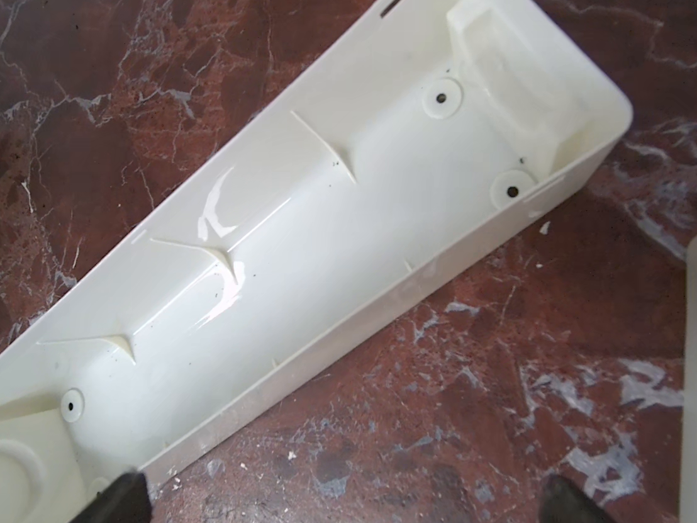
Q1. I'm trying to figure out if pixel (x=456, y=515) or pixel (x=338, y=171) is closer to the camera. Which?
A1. Pixel (x=456, y=515)

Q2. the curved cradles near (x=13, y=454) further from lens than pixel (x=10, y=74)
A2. Nope

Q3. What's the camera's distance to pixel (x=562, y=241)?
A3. 186 mm

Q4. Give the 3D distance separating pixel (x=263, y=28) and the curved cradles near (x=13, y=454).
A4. 277 mm

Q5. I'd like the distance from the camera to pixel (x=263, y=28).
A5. 252 mm

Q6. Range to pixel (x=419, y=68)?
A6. 199 mm

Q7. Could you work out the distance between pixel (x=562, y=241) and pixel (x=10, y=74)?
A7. 419 mm

